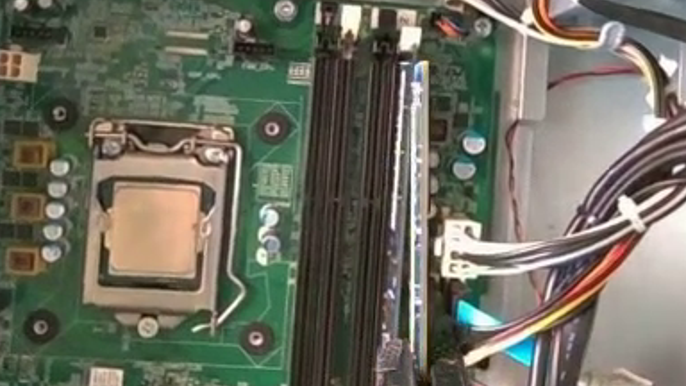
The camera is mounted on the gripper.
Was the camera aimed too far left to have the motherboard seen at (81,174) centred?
No.
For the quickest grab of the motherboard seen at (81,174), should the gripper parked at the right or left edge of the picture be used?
Left.
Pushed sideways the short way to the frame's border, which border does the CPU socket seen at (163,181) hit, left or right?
Left.
